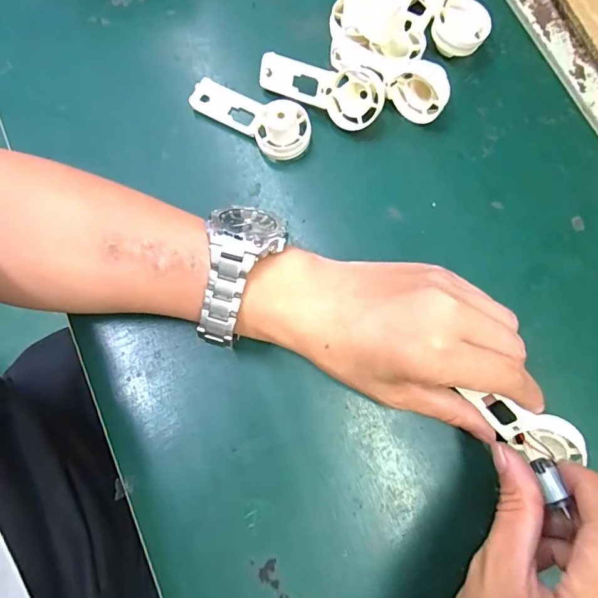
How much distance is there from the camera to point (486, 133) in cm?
33.5

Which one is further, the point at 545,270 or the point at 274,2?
the point at 274,2

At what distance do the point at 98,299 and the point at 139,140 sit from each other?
136 mm

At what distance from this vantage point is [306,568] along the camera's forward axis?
27.7 centimetres

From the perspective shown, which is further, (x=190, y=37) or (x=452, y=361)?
(x=190, y=37)

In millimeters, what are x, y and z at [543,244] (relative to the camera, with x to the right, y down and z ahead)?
(169, -38, 317)

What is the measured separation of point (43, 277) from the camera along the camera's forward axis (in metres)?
0.26

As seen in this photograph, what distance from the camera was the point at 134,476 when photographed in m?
0.29

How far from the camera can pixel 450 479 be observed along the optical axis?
28.3cm

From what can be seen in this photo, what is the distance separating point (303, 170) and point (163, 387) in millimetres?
182

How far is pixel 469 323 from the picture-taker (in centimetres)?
23.0

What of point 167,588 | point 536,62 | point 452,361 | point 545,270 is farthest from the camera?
point 536,62

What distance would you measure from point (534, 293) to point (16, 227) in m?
0.32

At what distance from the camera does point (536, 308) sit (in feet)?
1.00

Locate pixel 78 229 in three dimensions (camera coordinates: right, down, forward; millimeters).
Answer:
(-127, -40, 263)

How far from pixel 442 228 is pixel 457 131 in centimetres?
7.7

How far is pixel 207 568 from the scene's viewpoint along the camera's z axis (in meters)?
0.28

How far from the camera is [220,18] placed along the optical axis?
1.194 ft

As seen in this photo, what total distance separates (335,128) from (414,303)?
0.546 feet

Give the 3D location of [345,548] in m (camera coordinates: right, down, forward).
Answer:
(0.028, 0.152, 0.279)

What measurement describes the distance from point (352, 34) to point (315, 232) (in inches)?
6.01

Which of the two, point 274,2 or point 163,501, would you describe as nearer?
point 163,501

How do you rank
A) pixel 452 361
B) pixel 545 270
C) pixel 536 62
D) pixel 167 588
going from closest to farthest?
pixel 452 361, pixel 167 588, pixel 545 270, pixel 536 62
